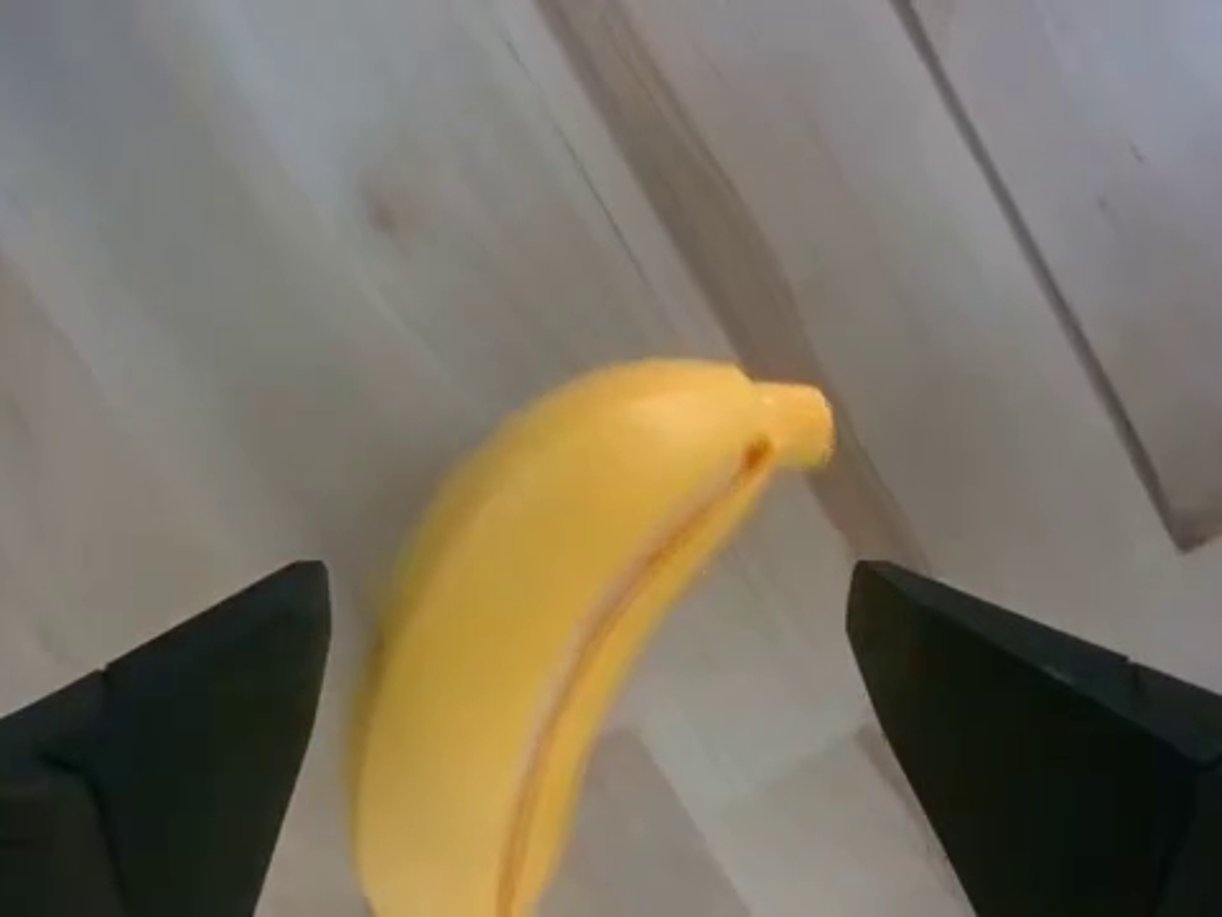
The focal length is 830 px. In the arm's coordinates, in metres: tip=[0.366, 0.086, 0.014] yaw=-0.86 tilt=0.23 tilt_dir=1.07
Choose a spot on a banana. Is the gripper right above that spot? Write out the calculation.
Banana: pixel (553, 648)
Spot straight below the gripper: (616, 596)
Gap right in the picture ~ -0.007 m
Gap up in the picture ~ -0.006 m
Picture right, in the arm's axes = (cos(yaw), sin(yaw)) = (cos(-0.86), sin(-0.86)) = (0.652, -0.758)
Picture up, in the arm's axes = (-sin(yaw), cos(yaw)) = (0.758, 0.652)
Move = gap right * picture right + gap up * picture up = -0.007 * (0.652, -0.758) + (-0.006) * (0.758, 0.652) = (-0.009, 0.001) m
Target = tip + move = (0.366, 0.086) + (-0.009, 0.001) = (0.357, 0.087) m
Distance to move = sqrt((-0.009)**2 + 0.001**2) = 0.009 m
Lined up (within 0.02 m)? 0.009 < 0.02, so yes
